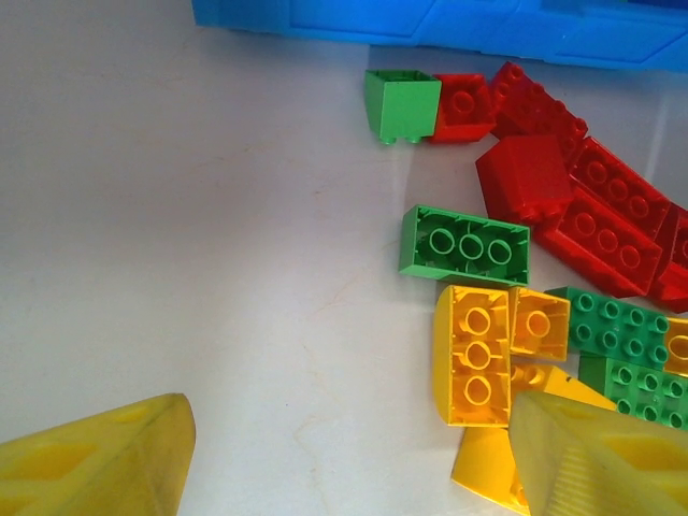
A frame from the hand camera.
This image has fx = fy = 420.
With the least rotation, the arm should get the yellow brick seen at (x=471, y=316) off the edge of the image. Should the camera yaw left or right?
left

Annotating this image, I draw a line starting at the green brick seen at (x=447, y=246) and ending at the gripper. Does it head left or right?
left

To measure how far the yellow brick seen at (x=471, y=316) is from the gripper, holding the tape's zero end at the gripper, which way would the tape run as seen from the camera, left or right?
right

